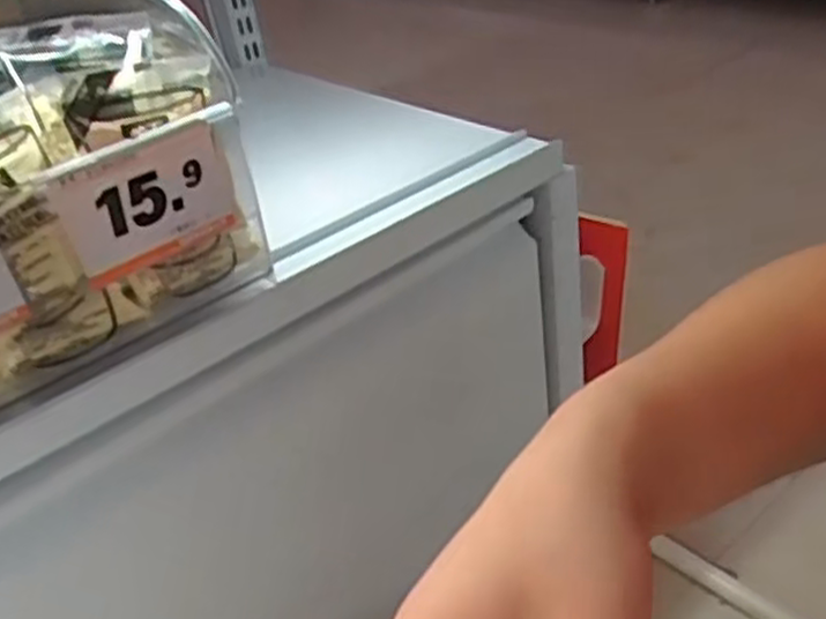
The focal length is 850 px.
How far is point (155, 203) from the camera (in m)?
0.414
